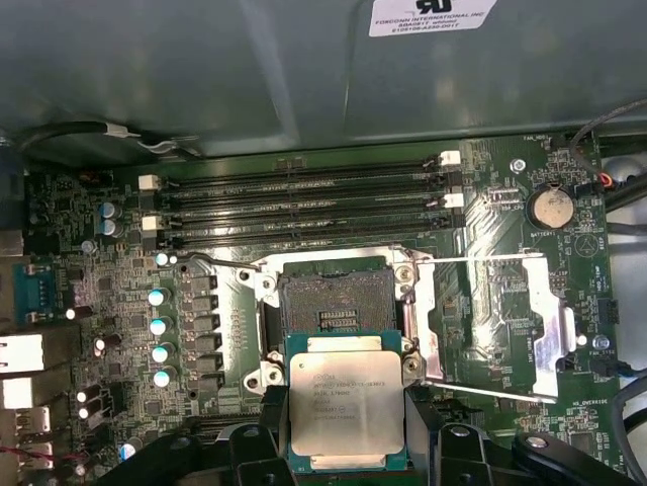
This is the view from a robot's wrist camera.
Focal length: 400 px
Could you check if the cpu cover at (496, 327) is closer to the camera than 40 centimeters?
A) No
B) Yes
B
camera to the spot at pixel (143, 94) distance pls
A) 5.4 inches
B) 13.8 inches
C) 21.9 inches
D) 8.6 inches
A
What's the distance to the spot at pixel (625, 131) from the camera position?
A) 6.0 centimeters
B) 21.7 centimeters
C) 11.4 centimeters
B
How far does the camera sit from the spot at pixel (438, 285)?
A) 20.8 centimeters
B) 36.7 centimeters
A
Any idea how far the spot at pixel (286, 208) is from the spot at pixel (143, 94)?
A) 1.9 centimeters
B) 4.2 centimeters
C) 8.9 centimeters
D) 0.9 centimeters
C
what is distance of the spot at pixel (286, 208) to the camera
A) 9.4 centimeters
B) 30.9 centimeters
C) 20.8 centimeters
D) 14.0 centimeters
C
